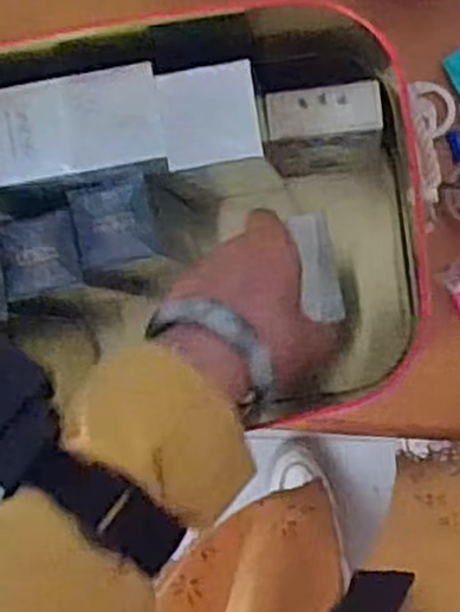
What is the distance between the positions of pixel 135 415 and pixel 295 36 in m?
0.272

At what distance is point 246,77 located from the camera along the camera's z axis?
47.3 centimetres

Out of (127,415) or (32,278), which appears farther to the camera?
(32,278)

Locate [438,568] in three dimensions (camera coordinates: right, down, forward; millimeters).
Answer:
(110, 139, 452)

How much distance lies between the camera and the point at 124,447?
342mm

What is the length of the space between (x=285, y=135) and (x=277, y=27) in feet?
0.199

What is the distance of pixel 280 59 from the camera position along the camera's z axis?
51.9 cm

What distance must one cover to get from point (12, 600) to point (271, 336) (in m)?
0.159

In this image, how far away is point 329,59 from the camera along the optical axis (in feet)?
1.694

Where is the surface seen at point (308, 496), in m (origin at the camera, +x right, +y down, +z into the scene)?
(0.062, 0.151, 0.688)

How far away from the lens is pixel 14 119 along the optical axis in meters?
0.499

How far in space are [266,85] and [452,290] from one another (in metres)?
0.214

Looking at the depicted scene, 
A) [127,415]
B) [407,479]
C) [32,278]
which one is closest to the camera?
[127,415]

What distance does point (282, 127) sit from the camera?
1.724 feet

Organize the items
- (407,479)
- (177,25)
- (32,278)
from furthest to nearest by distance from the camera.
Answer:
(407,479) > (32,278) > (177,25)

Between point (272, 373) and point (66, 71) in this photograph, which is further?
point (66, 71)

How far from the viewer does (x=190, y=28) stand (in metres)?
0.488

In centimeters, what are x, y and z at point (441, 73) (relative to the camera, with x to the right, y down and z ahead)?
(15.6, -17.1, 64.6)

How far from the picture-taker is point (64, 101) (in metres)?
0.497

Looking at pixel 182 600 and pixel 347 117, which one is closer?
pixel 347 117

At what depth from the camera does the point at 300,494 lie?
708mm

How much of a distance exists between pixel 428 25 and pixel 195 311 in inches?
14.25

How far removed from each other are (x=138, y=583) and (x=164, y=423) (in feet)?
0.205
